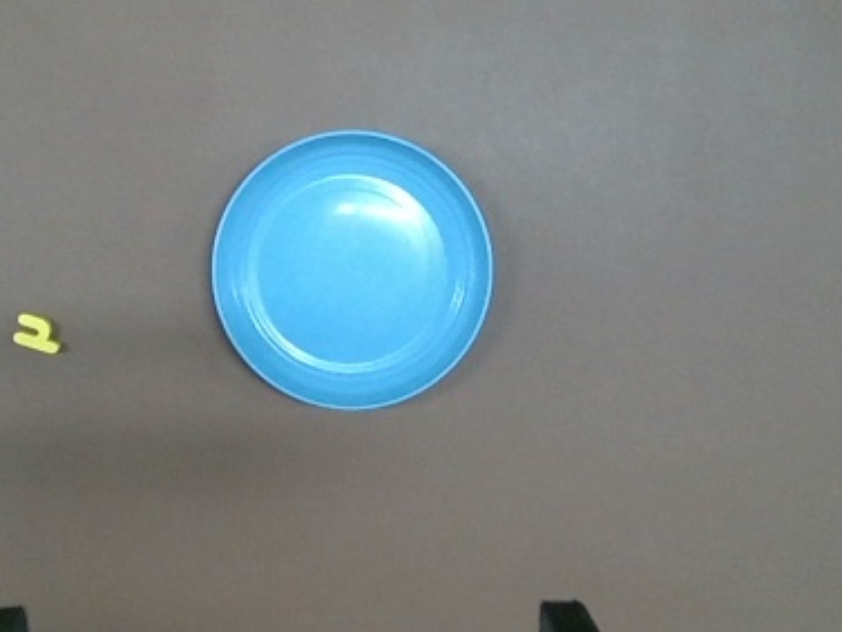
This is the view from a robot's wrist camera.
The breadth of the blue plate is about 20cm.
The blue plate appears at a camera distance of 63cm.
